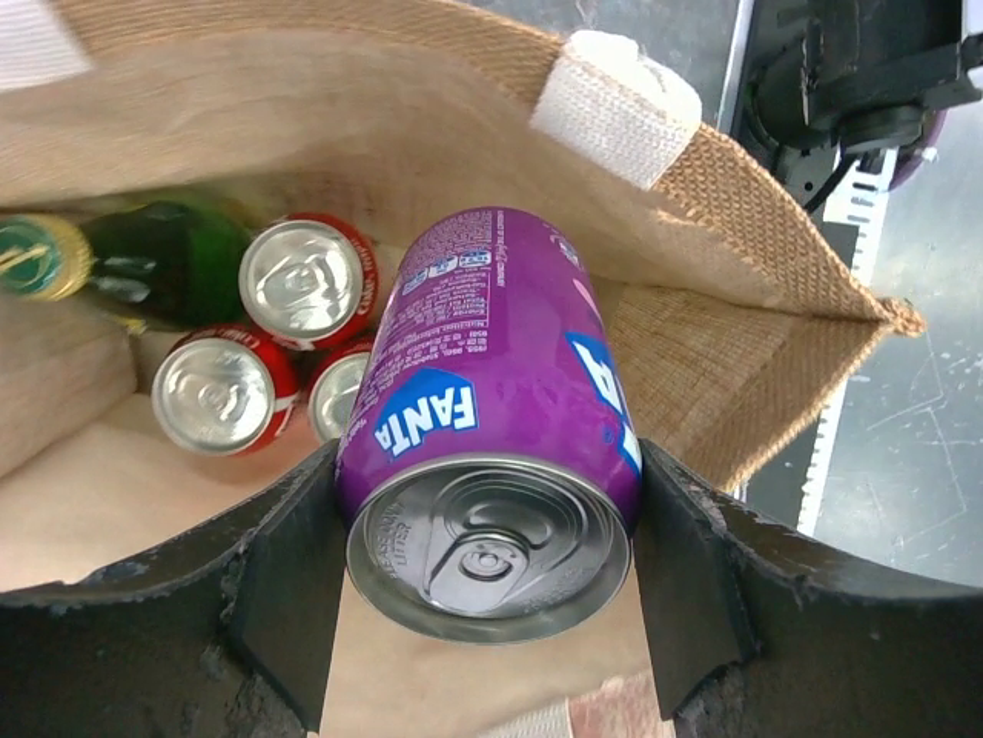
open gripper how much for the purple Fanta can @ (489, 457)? Approximately 5.6 centimetres
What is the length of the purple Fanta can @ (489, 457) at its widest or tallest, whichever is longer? Approximately 11.0 centimetres
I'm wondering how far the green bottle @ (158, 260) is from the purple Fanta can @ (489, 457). Approximately 21.0 centimetres
